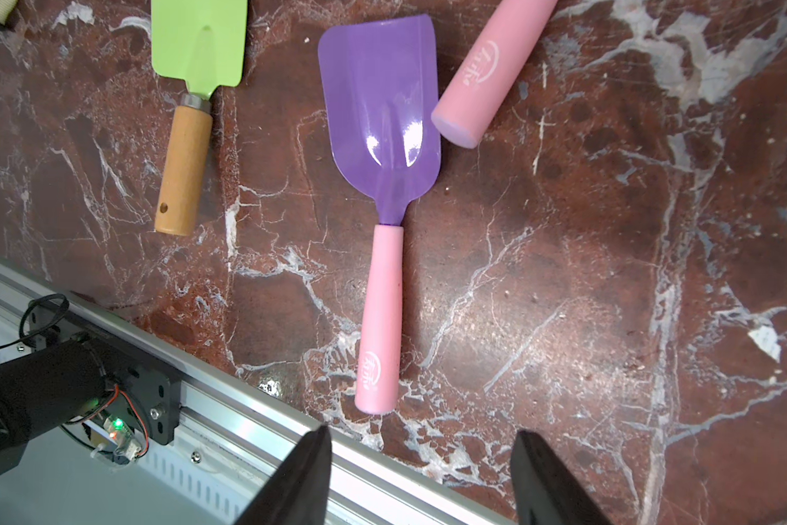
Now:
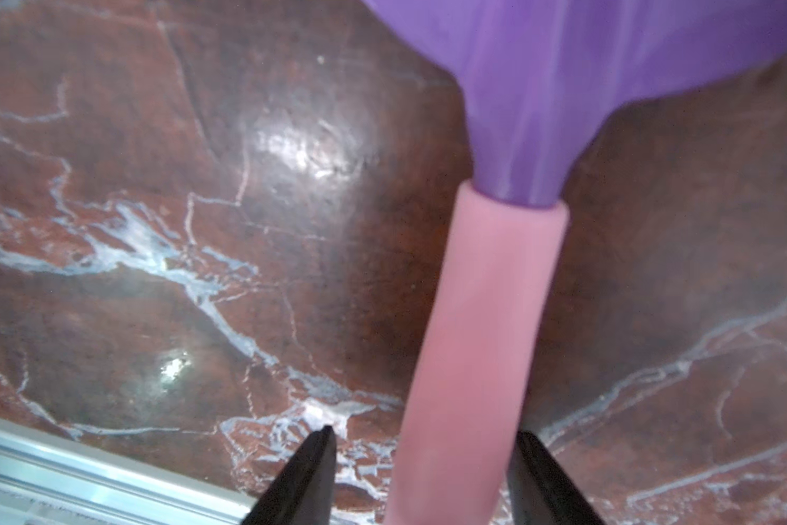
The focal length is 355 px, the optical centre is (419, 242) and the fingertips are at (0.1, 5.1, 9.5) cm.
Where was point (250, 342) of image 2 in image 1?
[320, 301]
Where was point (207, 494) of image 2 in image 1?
[289, 417]
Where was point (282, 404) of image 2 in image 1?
[330, 337]
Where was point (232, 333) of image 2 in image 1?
[315, 297]
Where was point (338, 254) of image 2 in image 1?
[351, 257]
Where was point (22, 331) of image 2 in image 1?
[241, 306]
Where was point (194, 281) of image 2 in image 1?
[305, 274]
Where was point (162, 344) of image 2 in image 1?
[289, 306]
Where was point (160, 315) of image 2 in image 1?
[291, 292]
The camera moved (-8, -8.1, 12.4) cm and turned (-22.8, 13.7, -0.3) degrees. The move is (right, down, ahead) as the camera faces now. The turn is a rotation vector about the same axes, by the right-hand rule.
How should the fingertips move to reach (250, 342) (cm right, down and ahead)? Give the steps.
Same point in image 1: (320, 301)
Lens distortion: small
Without the rotation = (320, 301) rotated by (22.8, -13.7, 0.3) degrees = (217, 155)
Shift in y = 155 − 342 = -187 px
Pixels from centre = 155 − 242 = -87 px
Depth = (focal length × move down − pixels from centre × move ahead) / shift = (355 × (-8.1) − (-87) × 12.4) / (-187) = (-2875.5 − (-1078.8)) / (-187) = -1796.7 / (-187) = 9.6 cm
Right of the camera ≈ -4.6 cm
Down from the camera ≈ 2.5 cm
Offset = (right, down, depth) − fingertips = (-4.6, 2.5, 9.6) − (0.1, 5.1, 9.5) = (-4.7, -2.6, 0.1) cm
Is that point where the fingertips would close? no
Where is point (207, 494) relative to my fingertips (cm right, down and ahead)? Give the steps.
Same point in image 1: (289, 417)
Lens distortion: small
Without the rotation = (289, 417) rotated by (22.8, -13.7, 0.3) degrees = (202, 272)
Shift in y = 272 − 494 = -222 px
Pixels from centre = 272 − 242 = 30 px
Depth = (focal length × move down − pixels from centre × move ahead) / shift = (355 × (-8.1) − 30 × 12.4) / (-222) = (-2875.5 − 372) / (-222) = -3247.5 / (-222) = 14.6 cm
Right of the camera ≈ -8.7 cm
Down from the camera ≈ 9.7 cm
Offset = (right, down, depth) − fingertips = (-8.7, 9.7, 14.6) − (0.1, 5.1, 9.5) = (-8.8, 4.6, 5.1) cm
Is that point where the fingertips would close? no
